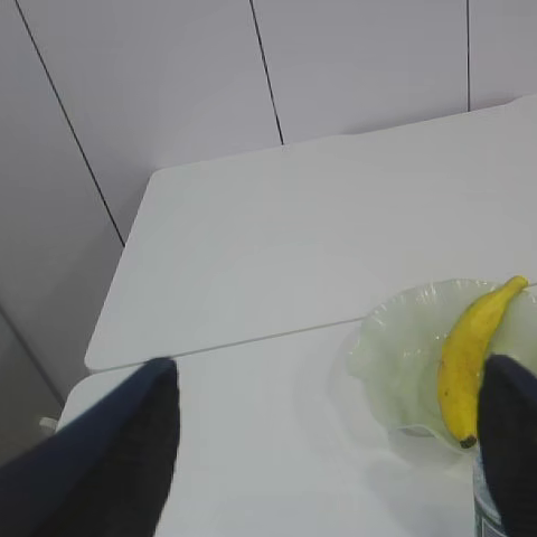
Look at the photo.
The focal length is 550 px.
In which direction and by how much should the end effector translate sideways to align with the banana?
right 0.138 meters
how far forward must the claw go to be level with the banana
0.365 meters
